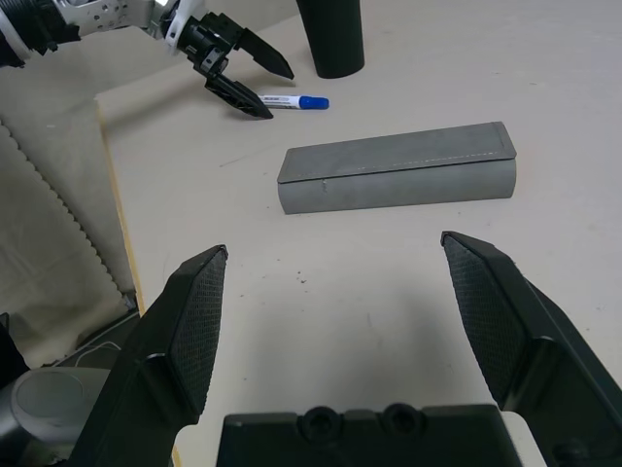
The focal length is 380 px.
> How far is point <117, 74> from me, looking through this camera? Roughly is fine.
Maybe 89 centimetres.
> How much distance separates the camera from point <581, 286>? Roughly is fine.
Its depth is about 19 centimetres.
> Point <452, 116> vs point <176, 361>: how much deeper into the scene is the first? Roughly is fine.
That's about 24 centimetres.
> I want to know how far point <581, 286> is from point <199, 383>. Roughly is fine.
19 centimetres or so.
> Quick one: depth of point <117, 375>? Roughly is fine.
I'd estimate 8 centimetres.
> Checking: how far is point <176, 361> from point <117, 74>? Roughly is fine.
It comes to 99 centimetres.
